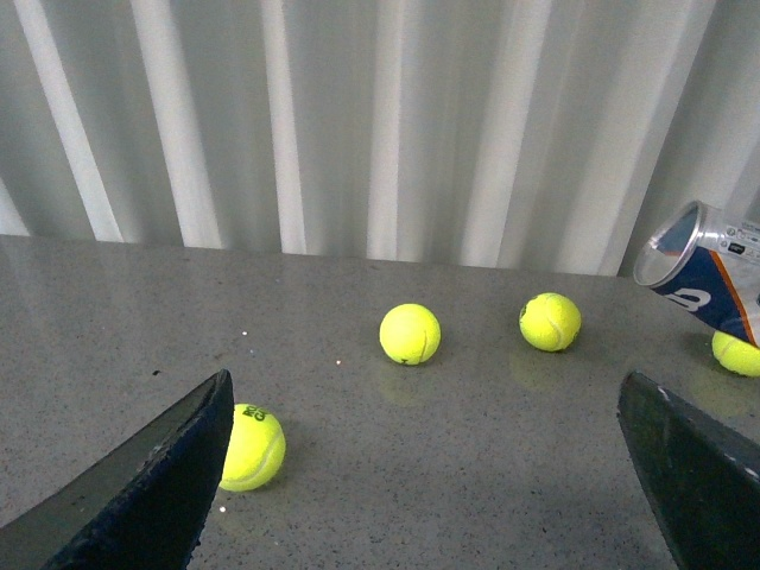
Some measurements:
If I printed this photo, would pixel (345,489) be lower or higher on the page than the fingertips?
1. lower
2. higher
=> 1
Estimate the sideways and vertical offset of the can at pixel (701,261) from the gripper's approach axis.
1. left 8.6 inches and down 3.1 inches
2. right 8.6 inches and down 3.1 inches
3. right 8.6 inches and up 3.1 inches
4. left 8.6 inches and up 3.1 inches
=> 2
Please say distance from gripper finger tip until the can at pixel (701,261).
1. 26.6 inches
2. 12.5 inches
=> 2
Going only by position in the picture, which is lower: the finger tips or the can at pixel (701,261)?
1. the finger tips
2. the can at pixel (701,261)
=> 1
